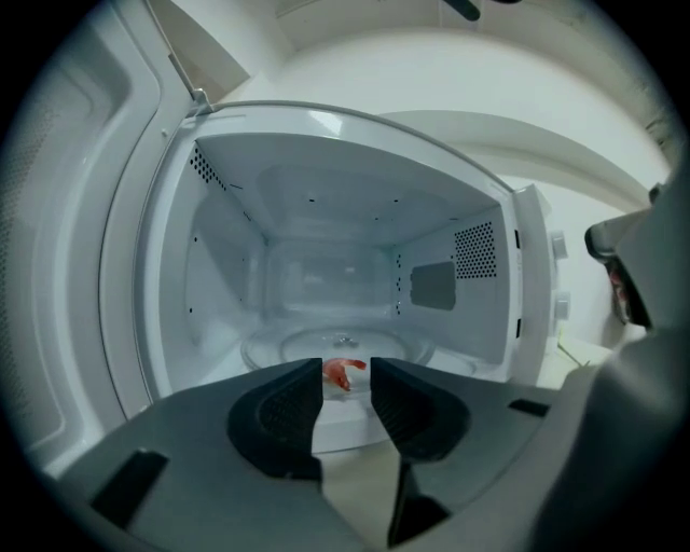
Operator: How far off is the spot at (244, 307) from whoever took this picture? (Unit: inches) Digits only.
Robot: 9.5
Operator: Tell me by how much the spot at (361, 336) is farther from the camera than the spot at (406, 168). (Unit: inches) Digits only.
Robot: 5.5
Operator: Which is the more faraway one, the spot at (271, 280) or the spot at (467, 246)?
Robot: spot at (271, 280)
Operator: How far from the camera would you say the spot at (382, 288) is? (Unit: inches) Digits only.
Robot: 14.7
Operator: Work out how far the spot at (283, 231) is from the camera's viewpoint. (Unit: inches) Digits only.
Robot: 10.8
